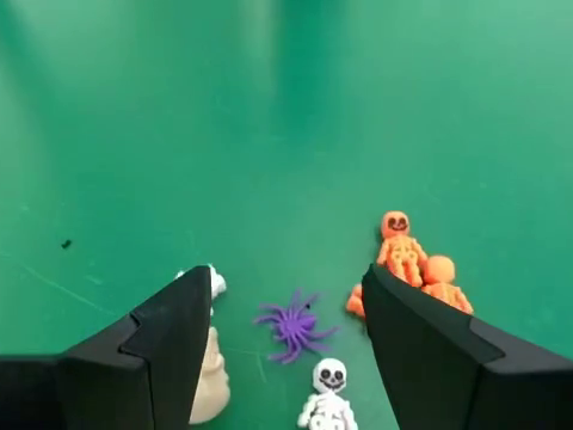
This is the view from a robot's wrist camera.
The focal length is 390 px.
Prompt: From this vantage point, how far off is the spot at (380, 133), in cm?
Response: 23.0 cm

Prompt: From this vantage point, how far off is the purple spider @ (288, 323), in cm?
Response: 16.9 cm

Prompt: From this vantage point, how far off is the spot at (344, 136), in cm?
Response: 22.7 cm

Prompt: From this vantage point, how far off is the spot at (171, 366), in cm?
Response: 6.9 cm

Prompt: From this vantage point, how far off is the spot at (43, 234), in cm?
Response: 18.9 cm

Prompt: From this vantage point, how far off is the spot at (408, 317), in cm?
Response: 8.2 cm

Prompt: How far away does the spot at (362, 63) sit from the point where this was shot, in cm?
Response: 25.9 cm

